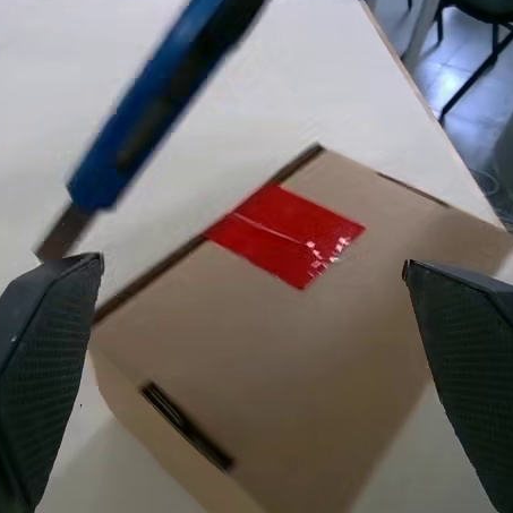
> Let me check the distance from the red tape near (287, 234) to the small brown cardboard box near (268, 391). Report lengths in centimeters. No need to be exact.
6
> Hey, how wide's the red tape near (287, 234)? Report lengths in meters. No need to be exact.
0.04
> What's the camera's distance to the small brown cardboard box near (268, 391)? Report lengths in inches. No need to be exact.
5
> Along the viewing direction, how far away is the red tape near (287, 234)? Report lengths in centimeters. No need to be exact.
17
